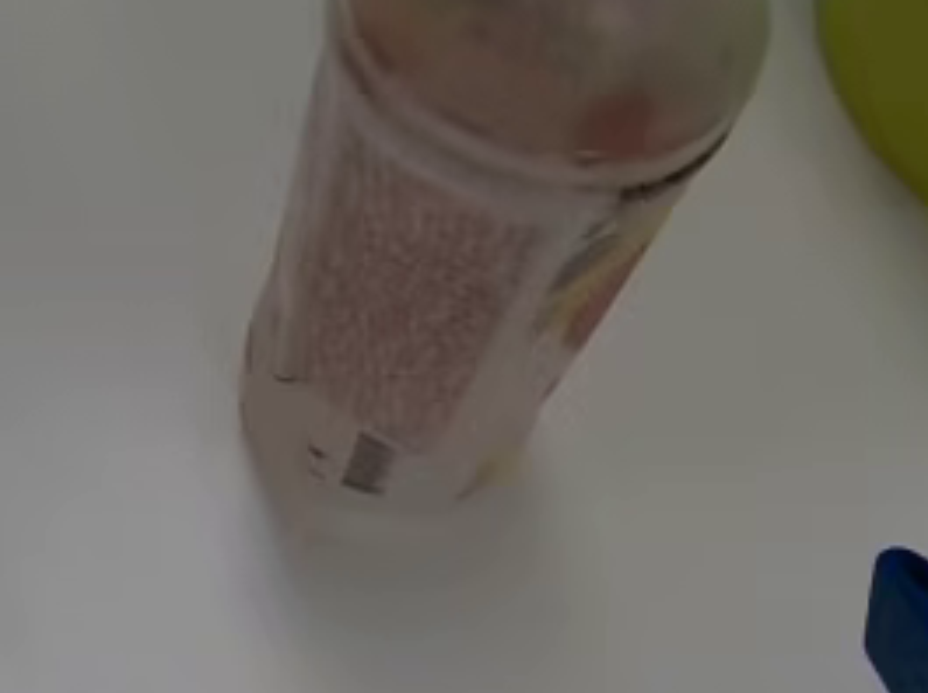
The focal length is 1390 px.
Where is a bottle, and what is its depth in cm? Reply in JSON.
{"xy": [523, 47], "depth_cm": 18.5}
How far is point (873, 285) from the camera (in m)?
0.371
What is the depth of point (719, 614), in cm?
31.4
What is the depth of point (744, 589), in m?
0.318
